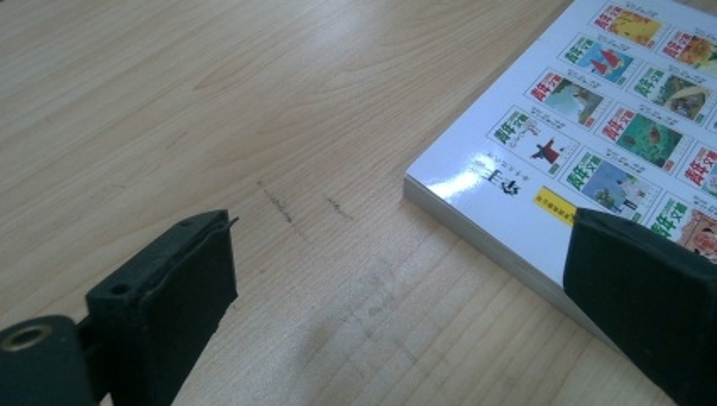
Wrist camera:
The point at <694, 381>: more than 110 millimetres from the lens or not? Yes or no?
no
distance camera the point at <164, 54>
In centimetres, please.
23.1 centimetres, roughly.
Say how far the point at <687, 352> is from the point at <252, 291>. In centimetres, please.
About 14.2 centimetres.
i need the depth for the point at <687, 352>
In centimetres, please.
Maybe 6.2 centimetres.
